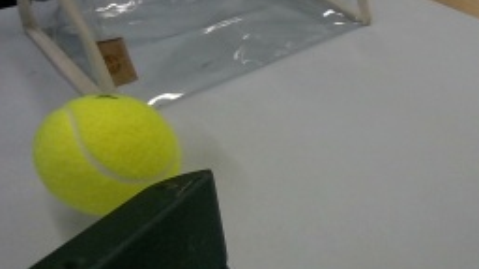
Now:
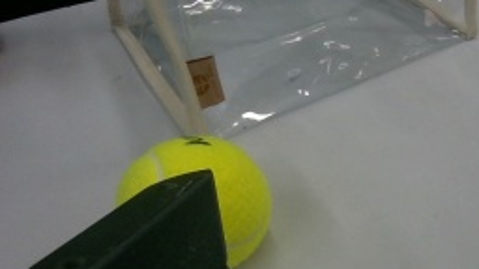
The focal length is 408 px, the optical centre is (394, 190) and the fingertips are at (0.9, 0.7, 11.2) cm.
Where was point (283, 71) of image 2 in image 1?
[196, 59]
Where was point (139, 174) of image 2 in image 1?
[53, 129]
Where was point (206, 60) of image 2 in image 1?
[116, 42]
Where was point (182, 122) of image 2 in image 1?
[95, 92]
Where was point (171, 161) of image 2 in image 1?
[83, 114]
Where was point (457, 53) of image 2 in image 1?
[355, 37]
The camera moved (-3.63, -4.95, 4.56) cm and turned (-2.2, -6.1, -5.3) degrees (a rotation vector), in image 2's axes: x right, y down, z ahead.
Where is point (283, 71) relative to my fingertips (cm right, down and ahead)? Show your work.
Same point in image 1: (196, 59)
Lens distortion: small
Corrected for the turn = (196, 59) rotated by (2.2, 6.1, 5.3) degrees = (258, 32)
Disparity in y = 32 − 71 = -39 px
Pixels from centre = 32 − 190 = -158 px
Depth = (focal length × move down − pixels from centre × move ahead) / disparity = (408 × (-4.95) − (-158) × 4.56) / (-39) = (-2019.6 − (-720.48)) / (-39) = -1299.12 / (-39) = 33.3 cm
Right of the camera = (x − centre x) × depth / focal length = (283 − 394) × 33.3 / 408 = -9.1 cm
Down from the camera = (y − centre y) × depth / focal length = (71 − 190) × 33.3 / 408 = -9.7 cm
Offset = (right, down, depth) − fingertips = (-9.1, -9.7, 33.3) − (0.9, 0.7, 11.2) = (-10.0, -10.4, 22.1) cm
Would closing now pinch that exact spot? no
